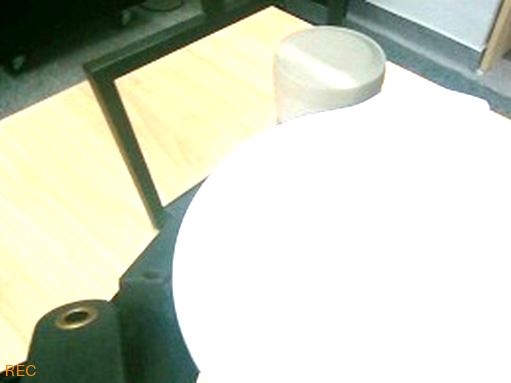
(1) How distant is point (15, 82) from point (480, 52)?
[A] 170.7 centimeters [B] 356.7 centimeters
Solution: A
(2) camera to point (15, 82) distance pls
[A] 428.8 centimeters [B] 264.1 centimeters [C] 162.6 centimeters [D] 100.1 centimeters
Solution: C
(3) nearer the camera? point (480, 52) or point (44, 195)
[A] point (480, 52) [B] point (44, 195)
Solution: B
